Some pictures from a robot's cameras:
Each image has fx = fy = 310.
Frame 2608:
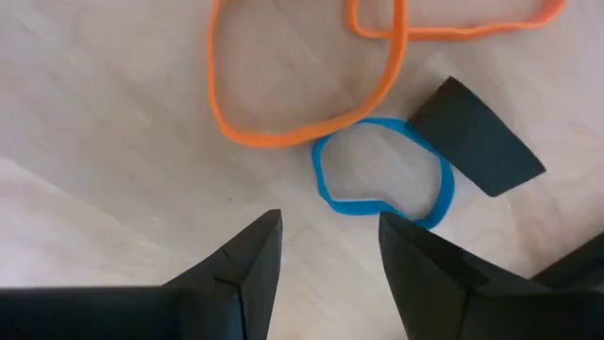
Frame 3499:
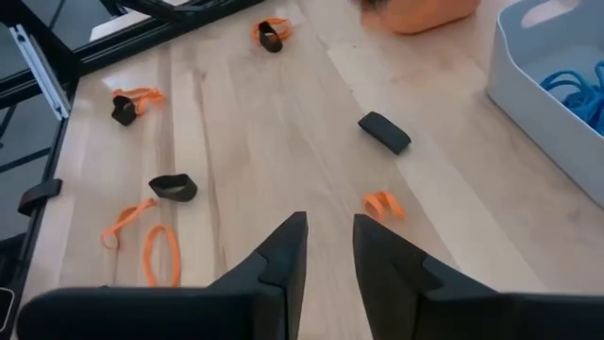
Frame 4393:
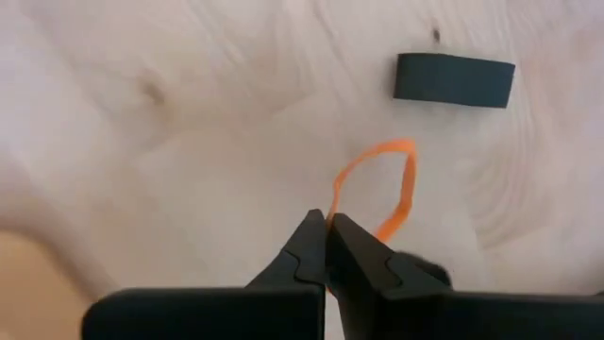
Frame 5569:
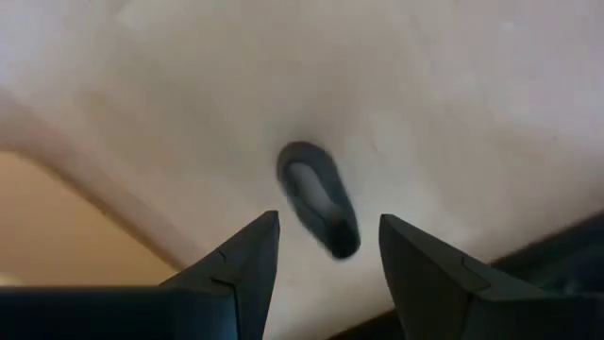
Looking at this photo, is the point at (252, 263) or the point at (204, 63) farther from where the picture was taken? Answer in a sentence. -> Out of the point at (252, 263) and the point at (204, 63), the one further from the camera is the point at (204, 63).
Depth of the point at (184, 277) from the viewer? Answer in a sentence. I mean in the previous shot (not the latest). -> The z-distance from the camera to the point at (184, 277) is 164 millimetres.
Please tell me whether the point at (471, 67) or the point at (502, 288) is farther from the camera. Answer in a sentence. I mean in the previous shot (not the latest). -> Between the point at (502, 288) and the point at (471, 67), the one that lies farther from the camera is the point at (502, 288).
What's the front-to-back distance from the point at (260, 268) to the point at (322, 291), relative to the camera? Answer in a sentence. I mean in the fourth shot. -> Seen from the camera, the point at (322, 291) lies further off than the point at (260, 268) by about 101 millimetres.
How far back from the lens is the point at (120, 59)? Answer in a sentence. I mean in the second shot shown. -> In camera coordinates, the point at (120, 59) has a depth of 557 millimetres.
